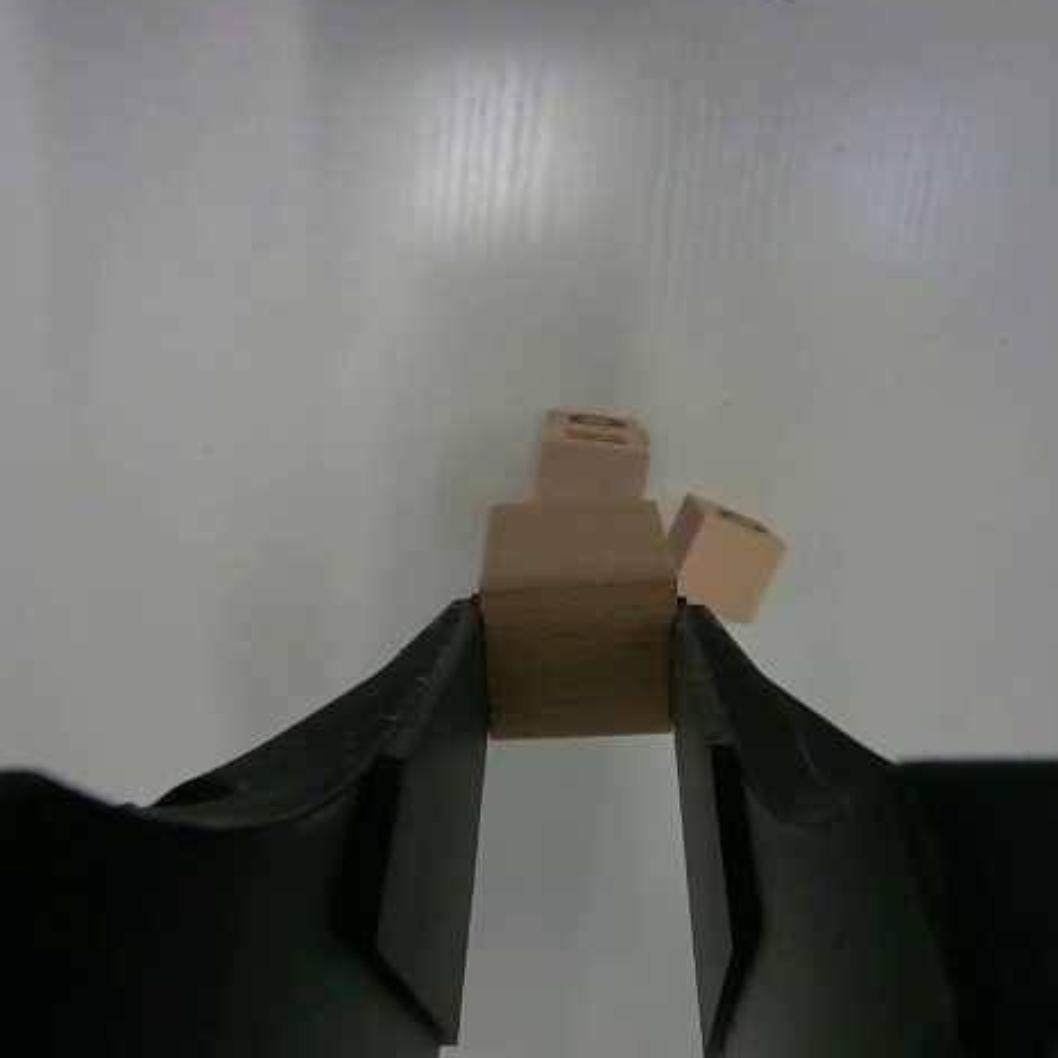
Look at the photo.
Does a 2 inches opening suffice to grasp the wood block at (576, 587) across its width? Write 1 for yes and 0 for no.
1
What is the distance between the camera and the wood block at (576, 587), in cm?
I'd estimate 13.4 centimetres.
